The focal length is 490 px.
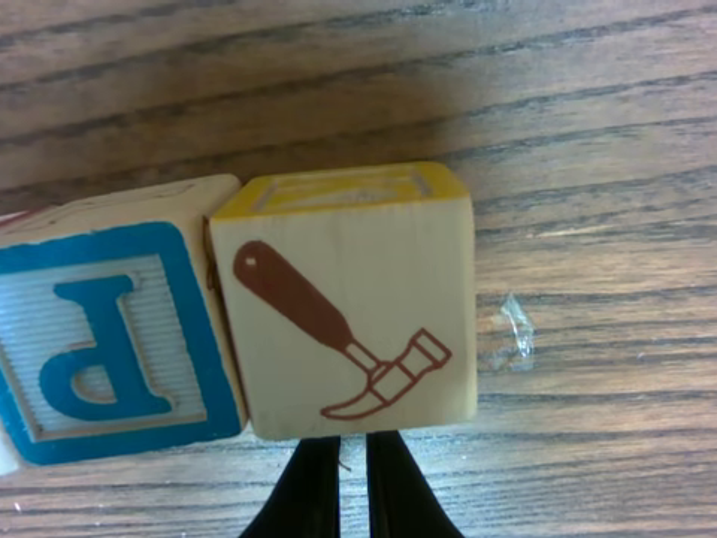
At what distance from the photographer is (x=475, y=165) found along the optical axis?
0.082 metres

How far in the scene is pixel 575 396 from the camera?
98 mm

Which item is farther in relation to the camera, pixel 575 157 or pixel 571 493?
pixel 571 493

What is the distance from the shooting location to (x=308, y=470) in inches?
2.84

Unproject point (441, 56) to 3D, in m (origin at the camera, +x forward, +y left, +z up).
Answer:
(0.076, -0.013, 0.034)

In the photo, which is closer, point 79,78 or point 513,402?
point 79,78

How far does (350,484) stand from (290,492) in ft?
0.141

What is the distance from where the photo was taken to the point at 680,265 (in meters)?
0.089

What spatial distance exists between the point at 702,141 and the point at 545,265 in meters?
0.033

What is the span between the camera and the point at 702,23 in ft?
0.245

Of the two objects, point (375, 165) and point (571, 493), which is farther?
point (571, 493)

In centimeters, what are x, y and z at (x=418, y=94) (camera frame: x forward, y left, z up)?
(7.8, -1.0, 2.8)

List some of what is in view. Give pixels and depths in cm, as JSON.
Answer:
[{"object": "brown hammer", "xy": [342, 299], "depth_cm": 5.7}]

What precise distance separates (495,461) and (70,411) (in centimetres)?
8.1

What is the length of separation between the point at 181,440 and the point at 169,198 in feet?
0.105

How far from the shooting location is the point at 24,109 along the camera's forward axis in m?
0.078

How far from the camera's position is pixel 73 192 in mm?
82

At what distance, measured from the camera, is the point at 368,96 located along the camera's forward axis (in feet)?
0.255
